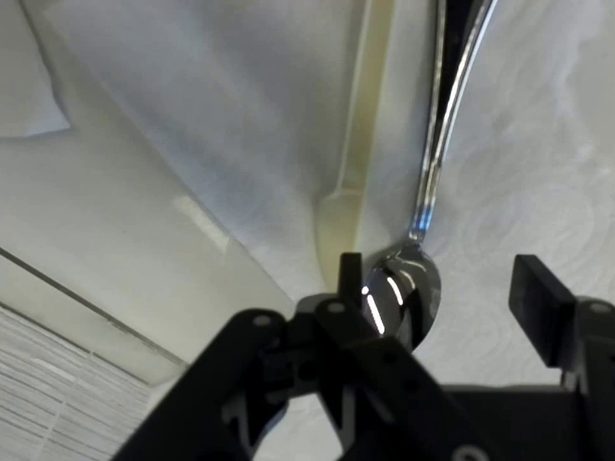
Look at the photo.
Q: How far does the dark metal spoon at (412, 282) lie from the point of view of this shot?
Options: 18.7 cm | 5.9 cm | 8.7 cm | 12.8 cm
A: 18.7 cm
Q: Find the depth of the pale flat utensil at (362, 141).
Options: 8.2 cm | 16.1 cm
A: 16.1 cm
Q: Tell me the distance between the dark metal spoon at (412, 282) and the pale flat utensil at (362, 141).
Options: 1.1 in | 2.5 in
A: 2.5 in
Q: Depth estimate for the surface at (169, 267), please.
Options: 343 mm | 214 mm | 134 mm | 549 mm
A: 214 mm
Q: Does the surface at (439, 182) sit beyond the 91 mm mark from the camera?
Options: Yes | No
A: Yes
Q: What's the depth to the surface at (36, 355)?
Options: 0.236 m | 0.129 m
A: 0.236 m
